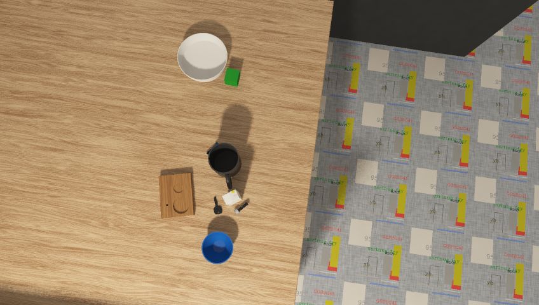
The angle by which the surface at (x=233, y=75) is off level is 0 degrees.
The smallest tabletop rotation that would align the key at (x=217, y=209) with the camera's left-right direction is 77 degrees.
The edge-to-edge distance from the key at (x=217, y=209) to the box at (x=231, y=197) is 1 inch.
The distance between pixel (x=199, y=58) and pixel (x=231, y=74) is 4 inches.
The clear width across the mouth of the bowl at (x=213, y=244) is 3 inches.
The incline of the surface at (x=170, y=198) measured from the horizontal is 1 degree.
